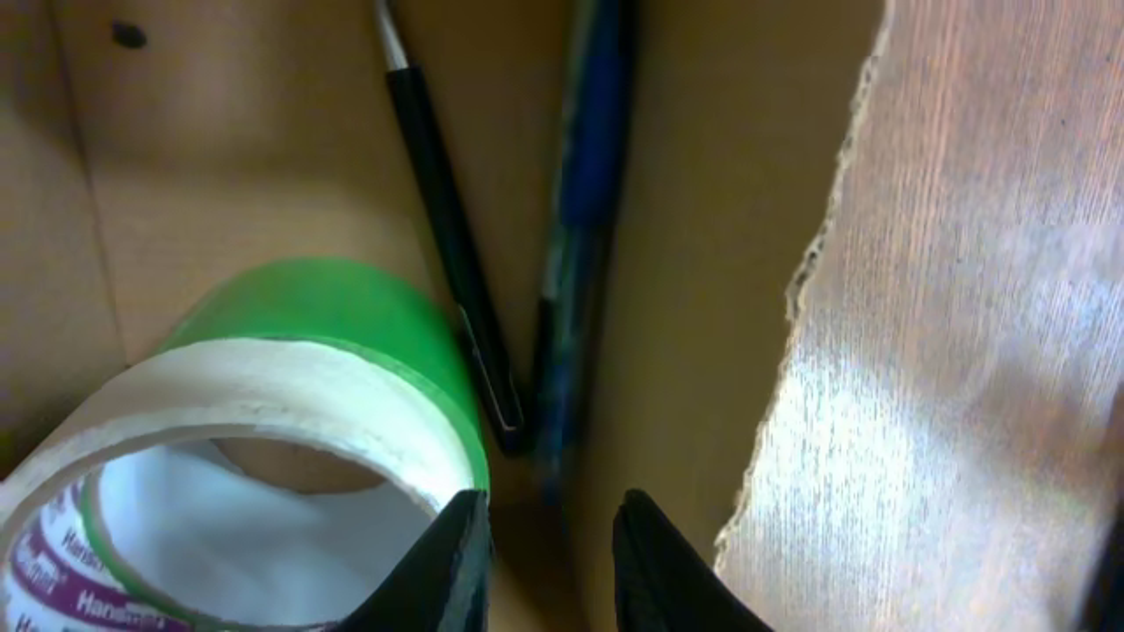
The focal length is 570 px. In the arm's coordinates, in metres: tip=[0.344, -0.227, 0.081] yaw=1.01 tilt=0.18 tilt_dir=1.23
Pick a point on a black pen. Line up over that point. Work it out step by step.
Black pen: pixel (489, 360)
Spot straight below the gripper: (510, 309)
Offset right in the picture ≈ -0.008 m
Offset up in the picture ≈ -0.014 m
Picture right, in the arm's axes = (cos(yaw), sin(yaw)) = (cos(1.01), sin(1.01)) = (0.532, 0.847)
Picture up, in the arm's axes = (-sin(yaw), cos(yaw)) = (-0.847, 0.532)
Move = offset right × picture right + offset up × picture up = -0.008 × (0.532, 0.847) + (-0.014) × (-0.847, 0.532) = (0.008, -0.014) m
Target = tip + move = (0.344, -0.227) + (0.008, -0.014) = (0.352, -0.241) m
Distance to move = √(0.008² + (-0.014)²) = 0.016 m
Already lined up (within 0.02 m)? 0.016 < 0.02, so yes
